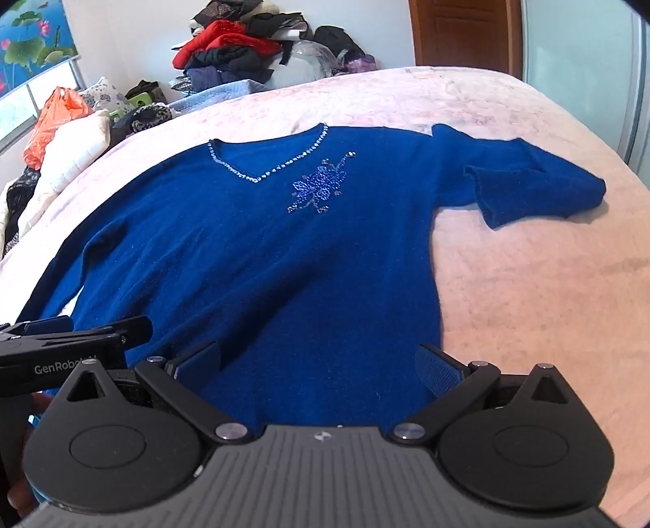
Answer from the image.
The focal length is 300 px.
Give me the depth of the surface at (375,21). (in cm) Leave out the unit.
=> 155.3
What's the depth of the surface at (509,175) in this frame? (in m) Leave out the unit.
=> 0.221
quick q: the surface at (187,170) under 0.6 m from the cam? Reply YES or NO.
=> YES
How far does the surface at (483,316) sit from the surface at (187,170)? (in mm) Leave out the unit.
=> 414
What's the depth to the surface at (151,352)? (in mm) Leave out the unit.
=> 186
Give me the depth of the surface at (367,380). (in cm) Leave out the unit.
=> 16.1
